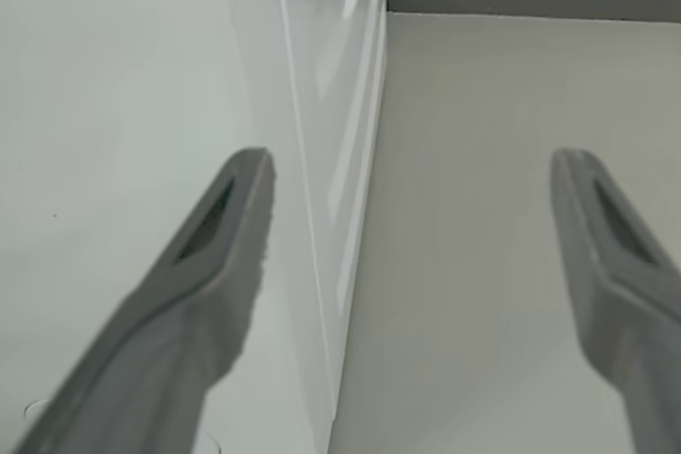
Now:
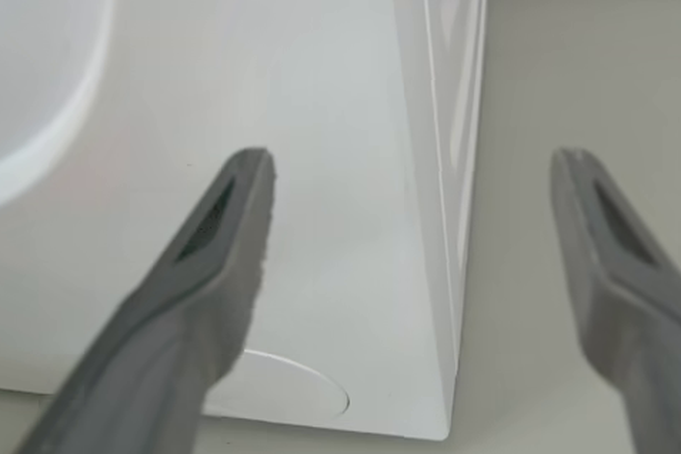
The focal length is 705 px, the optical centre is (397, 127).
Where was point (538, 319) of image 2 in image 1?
[422, 362]
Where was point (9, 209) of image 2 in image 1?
out of view
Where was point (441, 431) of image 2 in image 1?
out of view
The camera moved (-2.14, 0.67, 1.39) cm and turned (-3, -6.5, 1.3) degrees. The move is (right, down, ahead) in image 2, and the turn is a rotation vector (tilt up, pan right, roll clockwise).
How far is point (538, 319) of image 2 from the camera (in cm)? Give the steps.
Match in image 1: (422, 362)
Lens distortion: small
Corrected for the turn = (422, 362) rotated by (3, 6.5, -1.3) degrees = (507, 322)
Disparity in x = 507 - 538 = -31 px
Pixels from centre = 507 - 397 = 110 px
Depth = (focal length * move right - pixels from centre * move ahead) / disparity = (705 * (-2.14) - 110 * 1.39) / (-31) = (-1508.7 - 152.9) / (-31) = -1661.6 / (-31) = 53.6 cm
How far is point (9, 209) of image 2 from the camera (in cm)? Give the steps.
Match in image 1: out of view, so can't triangulate
Depth ~ 30.7 cm
